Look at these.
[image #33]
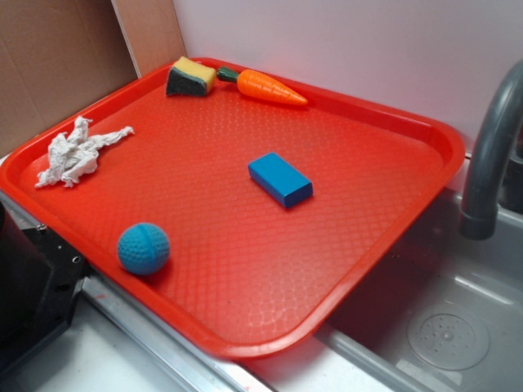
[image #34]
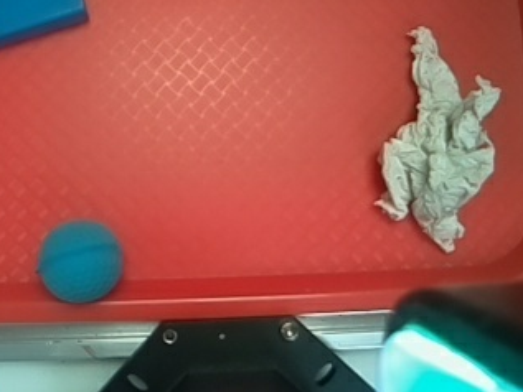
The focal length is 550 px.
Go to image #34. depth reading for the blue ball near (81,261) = 258 mm.
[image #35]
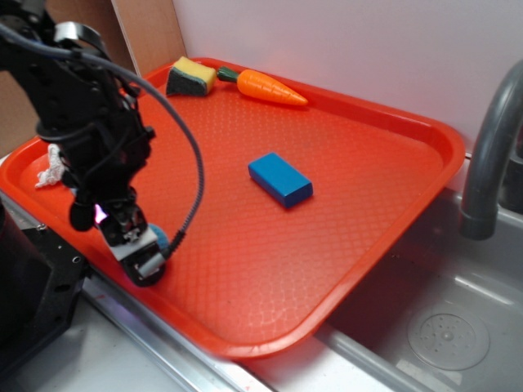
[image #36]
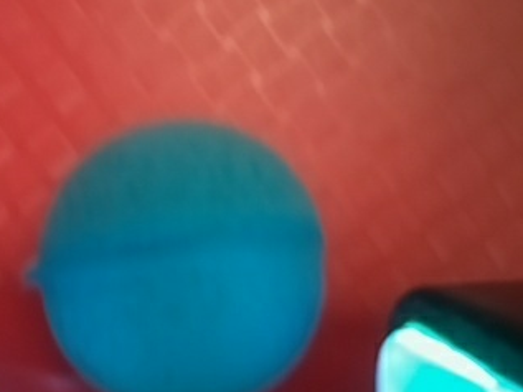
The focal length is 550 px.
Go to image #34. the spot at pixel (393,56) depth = 314 mm.
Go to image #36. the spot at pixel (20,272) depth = 99 mm.
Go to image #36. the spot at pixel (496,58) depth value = 116 mm.
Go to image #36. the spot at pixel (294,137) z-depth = 108 mm.
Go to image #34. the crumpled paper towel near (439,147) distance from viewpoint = 291 mm.
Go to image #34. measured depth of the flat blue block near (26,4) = 275 mm.
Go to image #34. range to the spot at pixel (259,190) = 299 mm.
